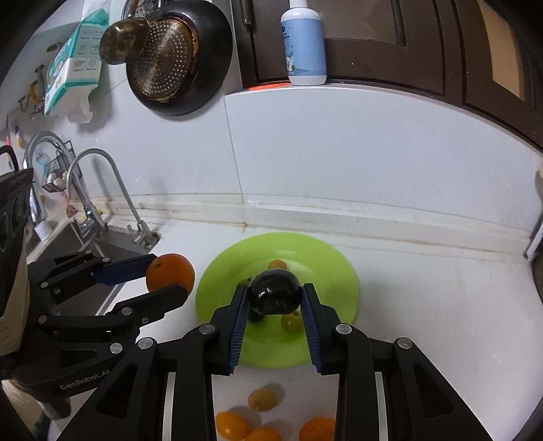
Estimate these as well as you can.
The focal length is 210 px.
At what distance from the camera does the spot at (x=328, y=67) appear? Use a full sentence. The spot at (x=328, y=67) sits 25.5 cm from the camera.
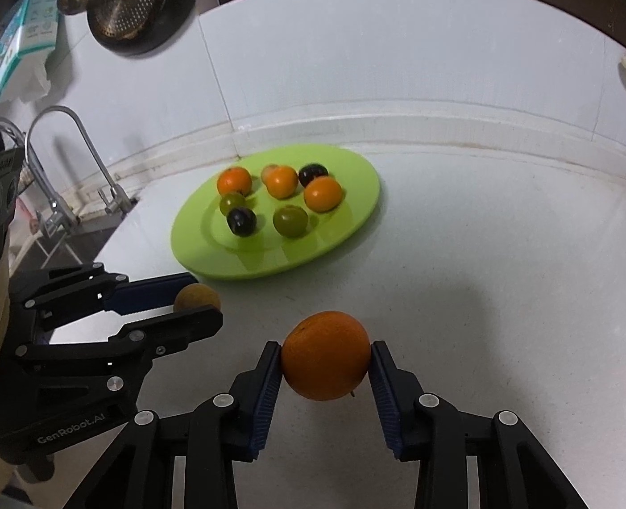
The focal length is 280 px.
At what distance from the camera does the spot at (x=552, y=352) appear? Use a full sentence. The spot at (x=552, y=352) sits 12.4 cm from the camera.
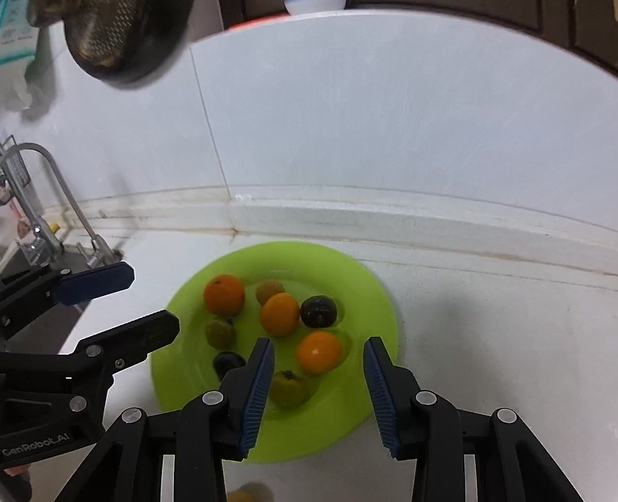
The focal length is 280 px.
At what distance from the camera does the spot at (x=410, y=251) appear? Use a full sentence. The spot at (x=410, y=251) sits 30.1 cm from the camera.
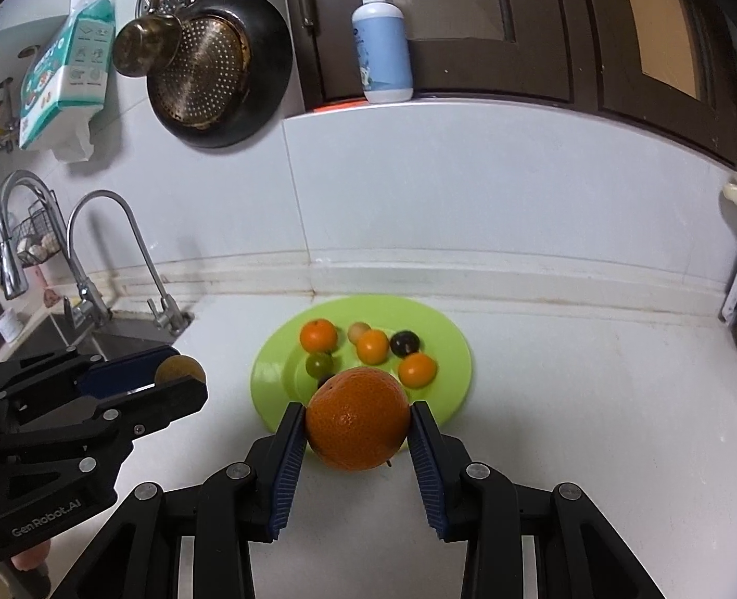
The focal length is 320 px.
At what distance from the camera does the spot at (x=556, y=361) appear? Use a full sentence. The spot at (x=556, y=361) sits 30.1 cm from the camera.
